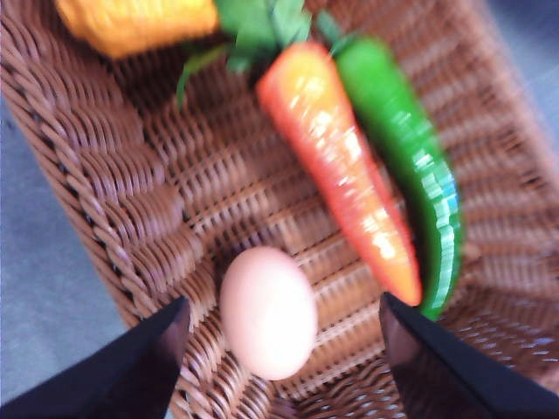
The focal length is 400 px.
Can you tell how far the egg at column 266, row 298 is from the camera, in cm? Approx. 17.1cm
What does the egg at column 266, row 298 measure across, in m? Approx. 0.043m
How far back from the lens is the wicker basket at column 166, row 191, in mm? Approx. 197mm
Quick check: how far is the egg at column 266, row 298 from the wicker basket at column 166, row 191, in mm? Approx. 74mm
